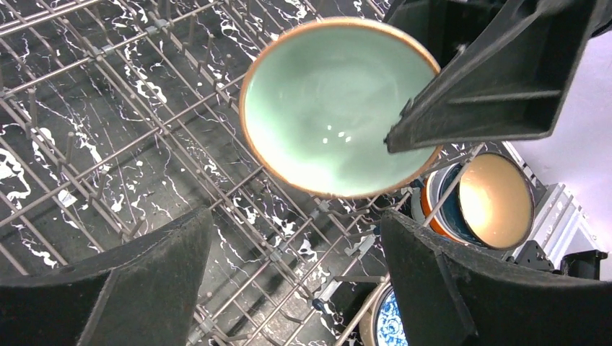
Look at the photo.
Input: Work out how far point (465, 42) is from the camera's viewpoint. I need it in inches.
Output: Roughly 7.9 in.
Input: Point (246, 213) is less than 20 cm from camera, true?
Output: No.
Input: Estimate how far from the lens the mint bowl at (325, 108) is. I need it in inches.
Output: I'd estimate 7.6 in.
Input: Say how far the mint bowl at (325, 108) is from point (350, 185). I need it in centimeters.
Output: It comes to 5.5 cm.
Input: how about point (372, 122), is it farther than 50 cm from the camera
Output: No.
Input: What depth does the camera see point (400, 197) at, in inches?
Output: Somewhere near 19.6 in.
